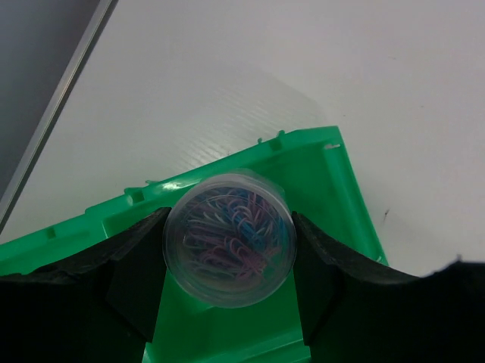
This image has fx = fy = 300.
Would the gripper have to move left or right to meet the bright green plastic tray at [307, 162]?
1: right
2: left
=> 1
If we only count the gripper's forward direction, how far is the bright green plastic tray at [307, 162] from the fingertips?
1: 77mm
2: 156mm
=> 1
